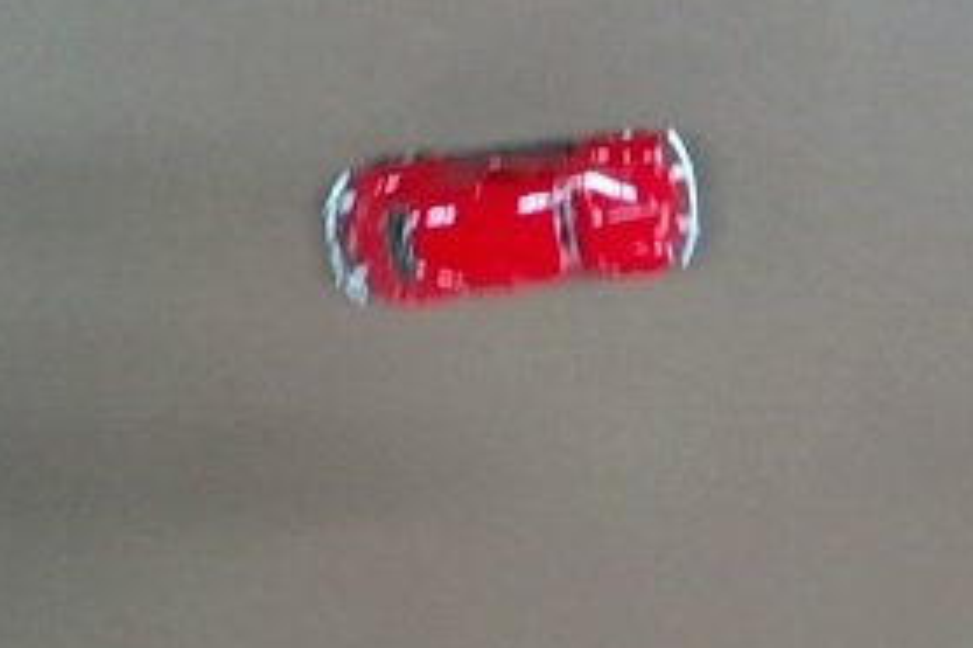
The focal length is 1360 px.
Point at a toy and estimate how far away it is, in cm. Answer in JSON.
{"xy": [516, 218], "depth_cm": 42.0}
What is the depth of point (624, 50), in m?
0.43
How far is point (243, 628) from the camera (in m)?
0.48
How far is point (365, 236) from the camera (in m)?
0.43
